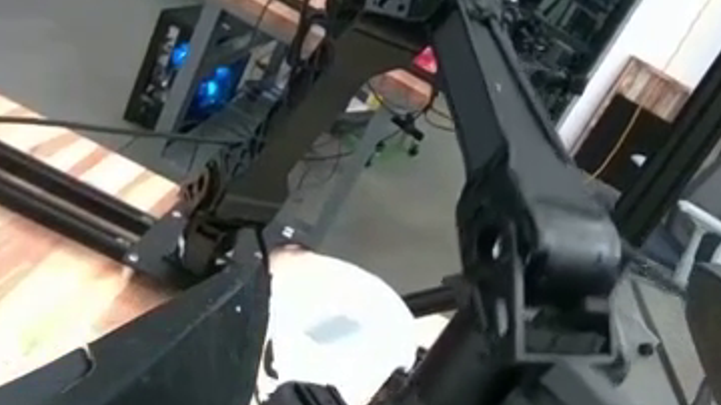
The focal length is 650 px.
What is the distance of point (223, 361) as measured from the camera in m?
0.09

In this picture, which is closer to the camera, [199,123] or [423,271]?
[199,123]

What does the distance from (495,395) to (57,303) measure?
468 millimetres

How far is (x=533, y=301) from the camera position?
1.008ft

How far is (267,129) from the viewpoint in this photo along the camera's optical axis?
23.69 inches

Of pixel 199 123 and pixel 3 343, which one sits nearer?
pixel 3 343

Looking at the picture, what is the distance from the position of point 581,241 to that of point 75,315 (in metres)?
0.49

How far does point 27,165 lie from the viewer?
0.76 metres

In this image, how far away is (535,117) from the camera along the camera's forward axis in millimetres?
366

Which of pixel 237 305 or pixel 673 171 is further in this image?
pixel 673 171

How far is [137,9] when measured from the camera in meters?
3.83

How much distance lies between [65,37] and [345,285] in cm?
293.6

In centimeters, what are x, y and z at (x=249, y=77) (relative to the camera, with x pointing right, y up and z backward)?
(-49.7, 56.9, -299.4)

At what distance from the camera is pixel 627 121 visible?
15.673 ft

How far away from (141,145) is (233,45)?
495mm

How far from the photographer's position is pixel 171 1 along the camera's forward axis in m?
4.22

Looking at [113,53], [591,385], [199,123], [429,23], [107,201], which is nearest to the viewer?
[591,385]

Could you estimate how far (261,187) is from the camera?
2.116 ft

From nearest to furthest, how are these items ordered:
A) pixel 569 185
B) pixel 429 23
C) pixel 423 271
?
1. pixel 569 185
2. pixel 429 23
3. pixel 423 271

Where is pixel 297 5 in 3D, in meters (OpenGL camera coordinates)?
(-0.189, 0.604, -1.996)

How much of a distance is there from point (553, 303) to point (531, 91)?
5.35 inches

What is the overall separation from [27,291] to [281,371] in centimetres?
24.8

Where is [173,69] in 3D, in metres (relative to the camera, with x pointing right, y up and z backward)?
(-0.736, 0.531, -2.646)
